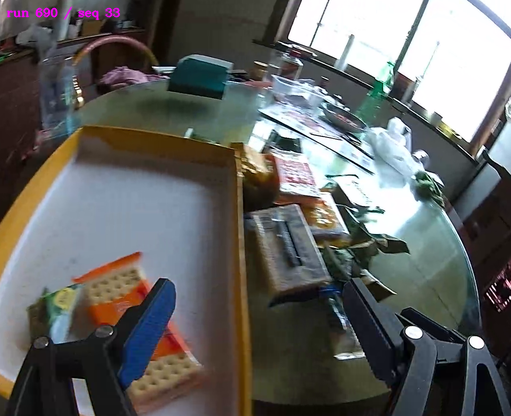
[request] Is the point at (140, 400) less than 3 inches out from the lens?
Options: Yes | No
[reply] No
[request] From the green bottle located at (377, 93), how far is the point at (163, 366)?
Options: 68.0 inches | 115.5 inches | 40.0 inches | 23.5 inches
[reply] 40.0 inches
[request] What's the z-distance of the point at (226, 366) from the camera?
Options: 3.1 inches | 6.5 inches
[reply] 6.5 inches
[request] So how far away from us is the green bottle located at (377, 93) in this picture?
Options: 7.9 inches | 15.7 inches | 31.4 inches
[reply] 31.4 inches
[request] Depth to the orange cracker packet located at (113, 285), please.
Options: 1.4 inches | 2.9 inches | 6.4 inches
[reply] 6.4 inches
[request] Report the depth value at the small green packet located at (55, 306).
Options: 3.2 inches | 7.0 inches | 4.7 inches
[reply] 4.7 inches
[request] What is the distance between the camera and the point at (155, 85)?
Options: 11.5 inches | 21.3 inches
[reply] 21.3 inches
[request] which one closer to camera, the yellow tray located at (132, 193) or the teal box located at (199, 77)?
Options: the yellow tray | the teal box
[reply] the yellow tray
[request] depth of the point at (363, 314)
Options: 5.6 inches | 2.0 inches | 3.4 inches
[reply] 3.4 inches
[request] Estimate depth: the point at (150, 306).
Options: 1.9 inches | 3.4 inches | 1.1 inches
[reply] 3.4 inches
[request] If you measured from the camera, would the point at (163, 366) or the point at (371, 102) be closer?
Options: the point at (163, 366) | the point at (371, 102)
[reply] the point at (163, 366)
